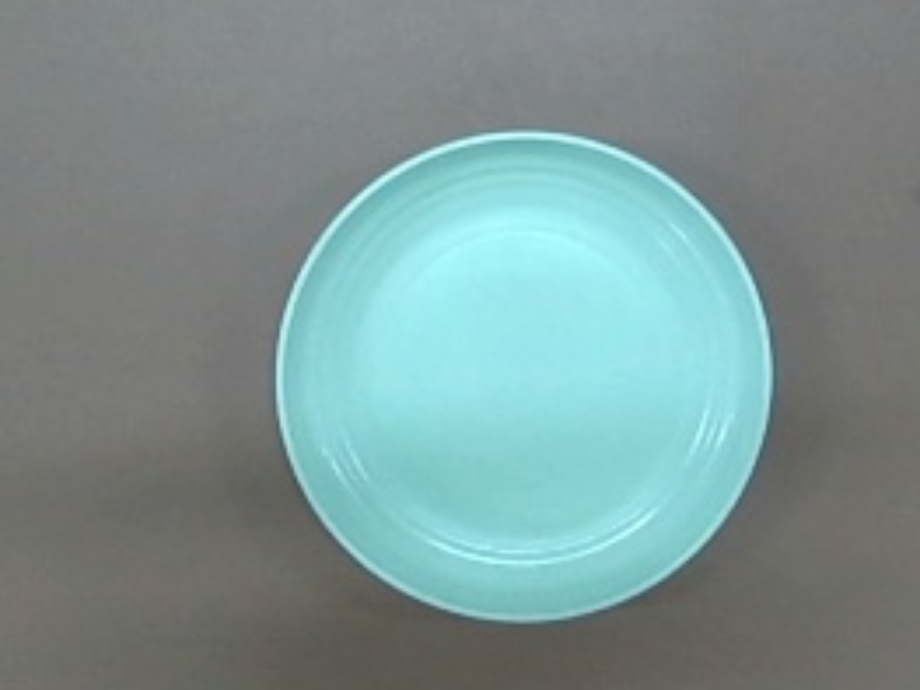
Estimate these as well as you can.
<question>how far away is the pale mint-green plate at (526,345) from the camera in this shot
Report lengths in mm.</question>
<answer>About 557mm.</answer>
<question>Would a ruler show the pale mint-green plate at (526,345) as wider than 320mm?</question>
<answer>No.</answer>
